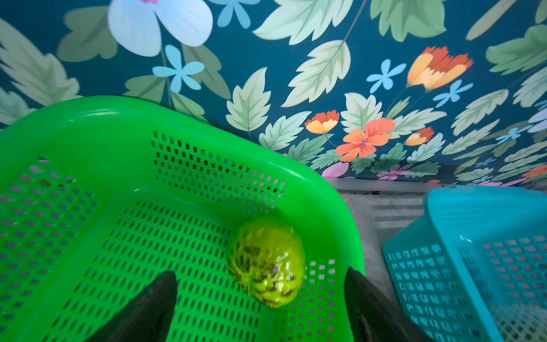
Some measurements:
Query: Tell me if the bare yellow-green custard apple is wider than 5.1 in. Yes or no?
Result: no
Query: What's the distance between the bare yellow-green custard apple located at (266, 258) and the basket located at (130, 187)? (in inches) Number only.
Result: 6.6
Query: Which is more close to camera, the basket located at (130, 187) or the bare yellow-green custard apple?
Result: bare yellow-green custard apple
